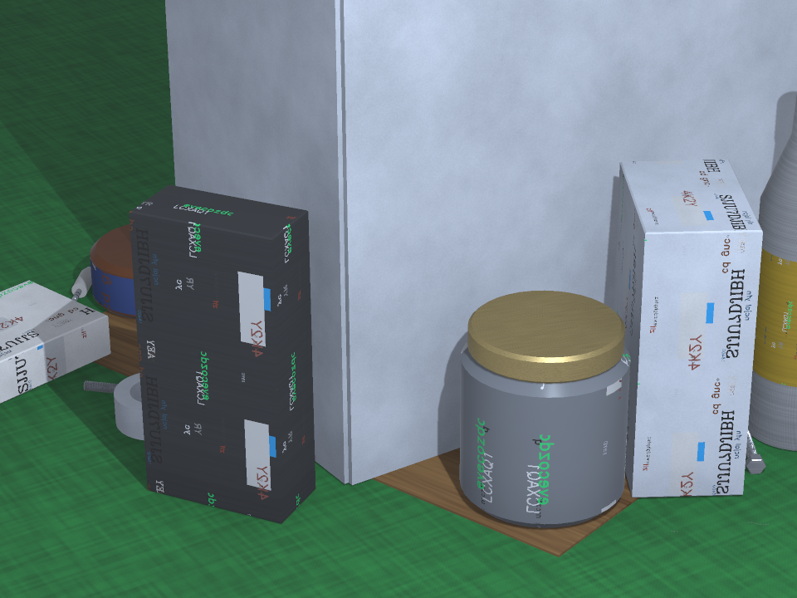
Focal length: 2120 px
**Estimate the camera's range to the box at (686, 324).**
about 109.3cm

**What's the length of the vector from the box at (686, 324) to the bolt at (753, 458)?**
about 11.0cm

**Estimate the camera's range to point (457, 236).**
about 112.9cm

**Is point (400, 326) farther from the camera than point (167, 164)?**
no

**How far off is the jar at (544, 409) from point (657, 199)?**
about 12.8cm

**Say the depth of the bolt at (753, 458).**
about 116.0cm

